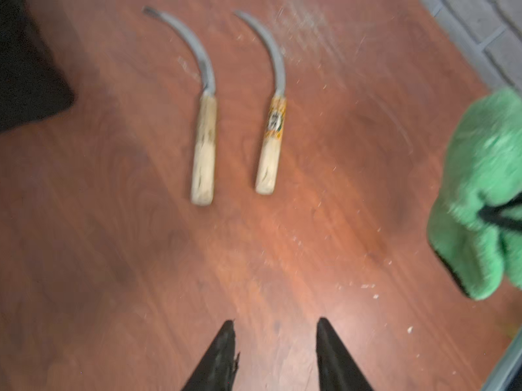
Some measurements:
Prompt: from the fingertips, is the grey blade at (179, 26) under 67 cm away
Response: yes

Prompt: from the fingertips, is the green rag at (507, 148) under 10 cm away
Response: no

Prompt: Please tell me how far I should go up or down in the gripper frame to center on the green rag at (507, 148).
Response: 4.9 cm up

